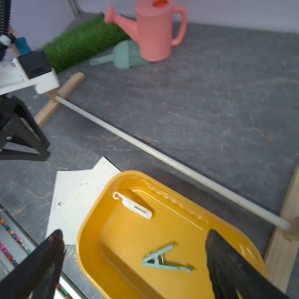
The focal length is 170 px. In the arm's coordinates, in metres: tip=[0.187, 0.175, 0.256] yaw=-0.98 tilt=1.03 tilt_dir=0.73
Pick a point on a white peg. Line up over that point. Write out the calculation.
White peg: at (133, 206)
Spot straight below the gripper: (163, 251)
Gap right in the image ≈ -0.048 m
Gap up in the image ≈ 0.066 m
Image right, in the arm's axes = (cos(yaw), sin(yaw)) = (cos(-0.98), sin(-0.98)) = (0.557, -0.830)
Image up, in the arm's axes = (-sin(yaw), cos(yaw)) = (0.830, 0.557)
Move = gap right · image right + gap up · image up = -0.048 · (0.557, -0.830) + 0.066 · (0.830, 0.557) = (0.028, 0.077) m
Target = tip + move = (0.187, 0.175) + (0.028, 0.077) = (0.215, 0.252) m
Length of the move = √(0.028² + 0.077²) = 0.082 m
Lined up before moving (within 0.02 m)? 0.082 ≥ 0.02, so no
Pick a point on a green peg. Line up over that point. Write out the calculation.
Green peg: at (155, 264)
Spot straight below the gripper: (163, 251)
Gap right in the image ≈ -0.014 m
Gap up in the image ≈ -0.017 m
Image right, in the arm's axes = (cos(yaw), sin(yaw)) = (cos(-0.98), sin(-0.98)) = (0.557, -0.830)
Image up, in the arm's axes = (-sin(yaw), cos(yaw)) = (0.830, 0.557)
Move = gap right · image right + gap up · image up = -0.014 · (0.557, -0.830) + (-0.017) · (0.830, 0.557) = (-0.022, 0.002) m
Target = tip + move = (0.187, 0.175) + (-0.022, 0.002) = (0.165, 0.177) m
Length of the move = √((-0.022)² + 0.002²) = 0.022 m
Lined up before moving (within 0.02 m)? 0.022 ≥ 0.02, so no
